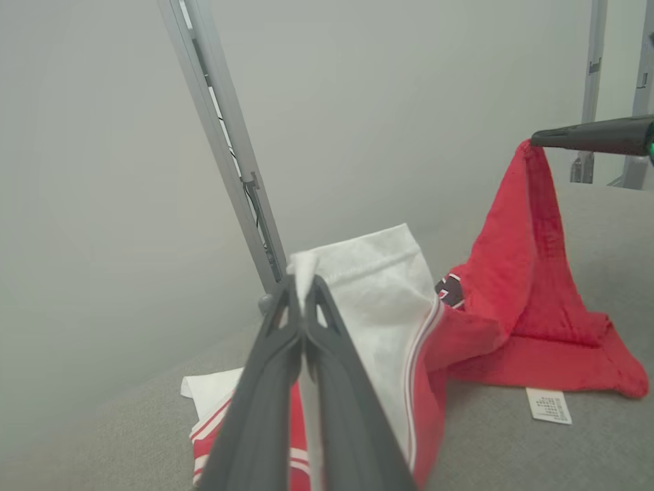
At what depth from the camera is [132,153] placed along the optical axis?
51.5 centimetres

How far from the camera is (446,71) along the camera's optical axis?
0.76 m

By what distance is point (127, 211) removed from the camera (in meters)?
0.53

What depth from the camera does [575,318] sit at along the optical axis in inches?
11.54

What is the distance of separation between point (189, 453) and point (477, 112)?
0.90 m

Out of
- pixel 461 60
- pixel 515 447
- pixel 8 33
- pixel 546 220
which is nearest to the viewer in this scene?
pixel 515 447

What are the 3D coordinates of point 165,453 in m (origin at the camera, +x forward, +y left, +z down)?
(0.287, 0.148, 0.192)

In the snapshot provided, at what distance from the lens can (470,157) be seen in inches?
34.19

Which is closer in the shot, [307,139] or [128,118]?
[128,118]

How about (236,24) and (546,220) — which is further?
(236,24)

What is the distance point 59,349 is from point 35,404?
11.7 cm

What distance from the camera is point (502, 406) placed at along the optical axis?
26.6 centimetres

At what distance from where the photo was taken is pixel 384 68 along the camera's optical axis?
0.69 m

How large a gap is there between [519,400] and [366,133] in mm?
578

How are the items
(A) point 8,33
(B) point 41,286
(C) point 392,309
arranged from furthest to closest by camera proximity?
(B) point 41,286, (A) point 8,33, (C) point 392,309

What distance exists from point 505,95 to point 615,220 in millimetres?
477

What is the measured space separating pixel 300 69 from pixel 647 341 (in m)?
0.61

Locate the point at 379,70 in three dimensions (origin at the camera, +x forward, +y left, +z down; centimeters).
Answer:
(68.8, -10.4, -35.0)

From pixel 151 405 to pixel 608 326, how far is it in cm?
46.1

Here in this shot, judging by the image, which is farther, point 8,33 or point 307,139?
point 307,139

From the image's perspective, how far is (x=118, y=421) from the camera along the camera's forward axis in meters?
0.34

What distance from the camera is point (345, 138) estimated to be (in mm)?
696

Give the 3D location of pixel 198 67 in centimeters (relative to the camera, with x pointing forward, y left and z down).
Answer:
(53.6, 20.8, -28.7)
